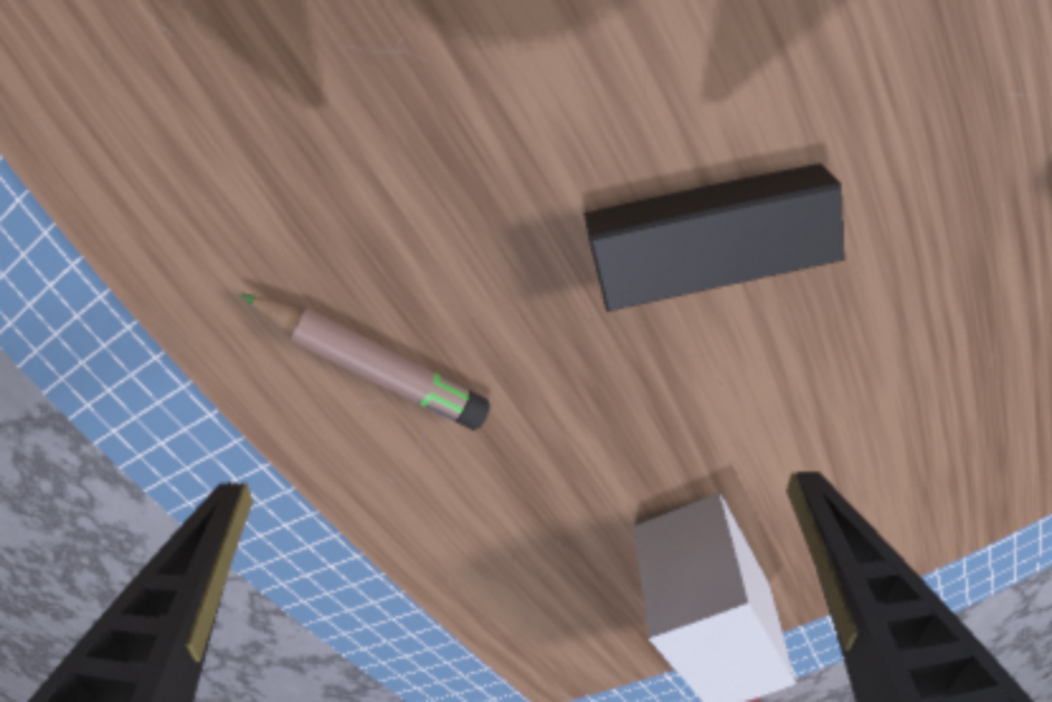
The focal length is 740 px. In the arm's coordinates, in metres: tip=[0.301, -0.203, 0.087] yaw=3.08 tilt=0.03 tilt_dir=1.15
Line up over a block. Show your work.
Block: at (716, 236)
Where the gripper would land: (518, 222)
Error right in the image ≈ 0.056 m
Error up in the image ≈ 0.004 m
Image right, in the arm's axes = (cos(yaw), sin(yaw)) = (cos(3.08), sin(3.08)) = (-0.998, 0.062)
Image up, in the arm's axes = (-sin(yaw), cos(yaw)) = (-0.062, -0.998)
Move = error right · image right + error up · image up = 0.056 · (-0.998, 0.062) + 0.004 · (-0.062, -0.998) = (-0.056, -0.001) m
New position = tip + move = (0.301, -0.203) + (-0.056, -0.001) = (0.245, -0.204) m
Length of the move = √((-0.056)² + (-0.001)²) = 0.056 m
Lined up already (within 0.02 m)? 0.056 ≥ 0.02, so no
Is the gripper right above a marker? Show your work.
Marker: at (376, 363)
Where the gripper would land: (518, 222)
Error right in the image ≈ -0.046 m
Error up in the image ≈ -0.044 m
Image right, in the arm's axes = (cos(yaw), sin(yaw)) = (cos(3.08), sin(3.08)) = (-0.998, 0.062)
Image up, in the arm's axes = (-sin(yaw), cos(yaw)) = (-0.062, -0.998)
Move = error right · image right + error up · image up = -0.046 · (-0.998, 0.062) + (-0.044) · (-0.062, -0.998) = (0.049, 0.041) m
New position = tip + move = (0.301, -0.203) + (0.049, 0.041) = (0.350, -0.162) m
Length of the move = √(0.049² + 0.041²) = 0.064 m
Lined up (within 0.02 m)? 0.064 ≥ 0.02, so no
